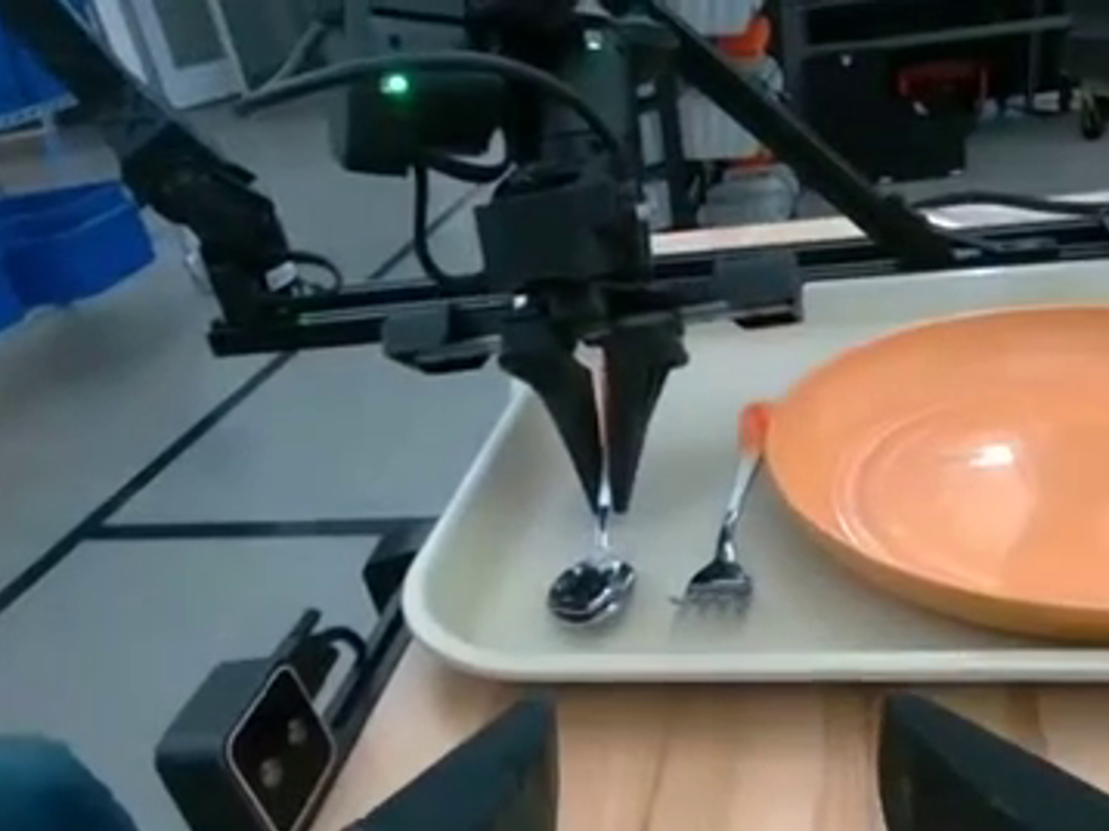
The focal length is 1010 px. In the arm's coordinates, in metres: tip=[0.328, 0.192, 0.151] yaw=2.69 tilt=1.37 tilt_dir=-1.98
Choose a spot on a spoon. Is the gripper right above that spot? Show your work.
Spoon: pixel (590, 593)
Where the gripper would land: below the picture
Offset right in the picture ≈ -0.052 m
Offset up in the picture ≈ 0.238 m
Picture right, in the arm's axes = (cos(yaw), sin(yaw)) = (cos(2.69), sin(2.69)) = (-0.900, 0.436)
Picture up, in the arm's axes = (-sin(yaw), cos(yaw)) = (-0.436, -0.900)
Move = offset right · picture right + offset up · picture up = -0.052 · (-0.900, 0.436) + 0.238 · (-0.436, -0.900) = (-0.057, -0.237) m
Goal = tip + move = (0.328, 0.192) + (-0.057, -0.237) = (0.271, -0.045) m
Distance to move = √((-0.057)² + (-0.237)²) = 0.244 m
Lined up (within 0.02 m)? 0.244 ≥ 0.02, so no
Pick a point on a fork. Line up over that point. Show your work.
Fork: pixel (720, 587)
Where the gripper would land: below the picture
Offset right in the picture ≈ -0.003 m
Offset up in the picture ≈ 0.234 m
Picture right, in the arm's axes = (cos(yaw), sin(yaw)) = (cos(2.69), sin(2.69)) = (-0.900, 0.436)
Picture up, in the arm's axes = (-sin(yaw), cos(yaw)) = (-0.436, -0.900)
Move = offset right · picture right + offset up · picture up = -0.003 · (-0.900, 0.436) + 0.234 · (-0.436, -0.900) = (-0.099, -0.212) m
Goal = tip + move = (0.328, 0.192) + (-0.099, -0.212) = (0.229, -0.020) m
Distance to move = √((-0.099)² + (-0.212)²) = 0.234 m
Lined up already (within 0.02 m)? 0.234 ≥ 0.02, so no
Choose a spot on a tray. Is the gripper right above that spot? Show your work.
Tray: pixel (822, 631)
Where the gripper would land: below the picture
Offset right in the picture ≈ 0.030 m
Offset up in the picture ≈ 0.206 m
Picture right, in the arm's axes = (cos(yaw), sin(yaw)) = (cos(2.69), sin(2.69)) = (-0.900, 0.436)
Picture up, in the arm's axes = (-sin(yaw), cos(yaw)) = (-0.436, -0.900)
Move = offset right · picture right + offset up · picture up = 0.030 · (-0.900, 0.436) + 0.206 · (-0.436, -0.900) = (-0.117, -0.172) m
Goal = tip + move = (0.328, 0.192) + (-0.117, -0.172) = (0.211, 0.020) m
Distance to move = √((-0.117)² + (-0.172)²) = 0.208 m
Lined up (within 0.02 m)? 0.208 ≥ 0.02, so no
